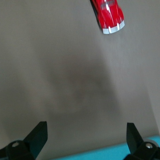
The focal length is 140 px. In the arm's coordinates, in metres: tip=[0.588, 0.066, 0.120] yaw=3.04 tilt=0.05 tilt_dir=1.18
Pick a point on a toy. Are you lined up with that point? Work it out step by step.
Toy: pixel (106, 11)
Spot straight below the gripper: (92, 94)
Gap right in the image ≈ 0.028 m
Gap up in the image ≈ 0.160 m
Image right, in the arm's axes = (cos(yaw), sin(yaw)) = (cos(3.04), sin(3.04)) = (-0.995, 0.101)
Image up, in the arm's axes = (-sin(yaw), cos(yaw)) = (-0.101, -0.995)
Move = gap right × image right + gap up × image up = 0.028 × (-0.995, 0.101) + 0.160 × (-0.101, -0.995) = (-0.044, -0.156) m
New position = tip + move = (0.588, 0.066) + (-0.044, -0.156) = (0.544, -0.090) m
Length of the move = √((-0.044)² + (-0.156)²) = 0.162 m
Lined up (within 0.02 m)? 0.162 ≥ 0.02, so no
